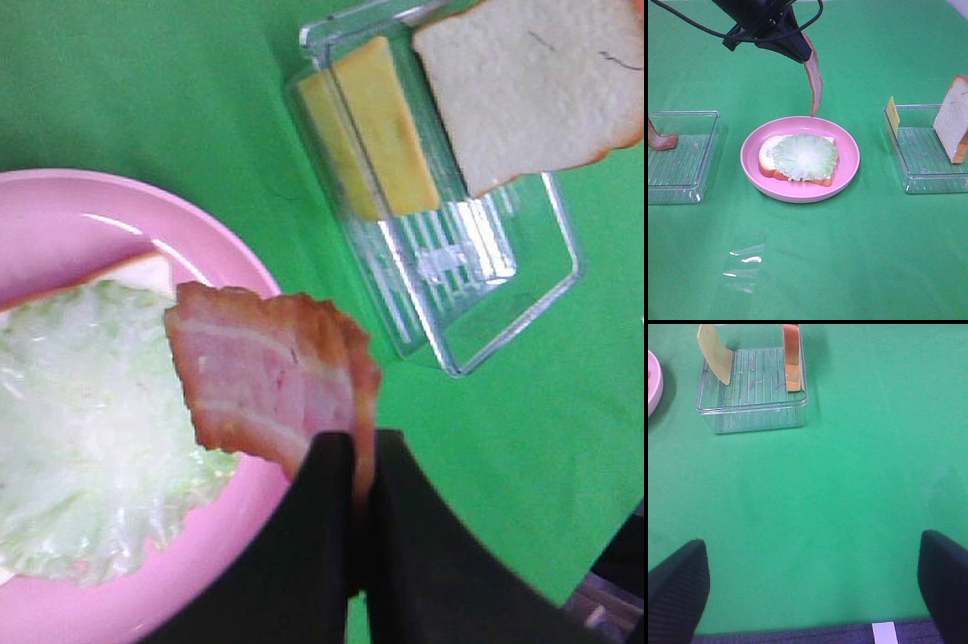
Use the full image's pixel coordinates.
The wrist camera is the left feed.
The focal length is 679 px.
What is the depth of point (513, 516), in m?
0.469
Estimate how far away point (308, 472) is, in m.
0.100
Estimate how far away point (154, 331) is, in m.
0.292
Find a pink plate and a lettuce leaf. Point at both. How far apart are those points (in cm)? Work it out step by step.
Pink plate: at (54, 207), depth ≈ 28.0 cm
Lettuce leaf: at (65, 412), depth ≈ 26.5 cm
Offset in the image plane ≈ 8.2 cm
Depth offset = 28.0 - 26.5 = 1.5 cm
Distance = √(offset in the image plane² + depth offset²) = √(8.2² + 1.5²) = 8.3 cm
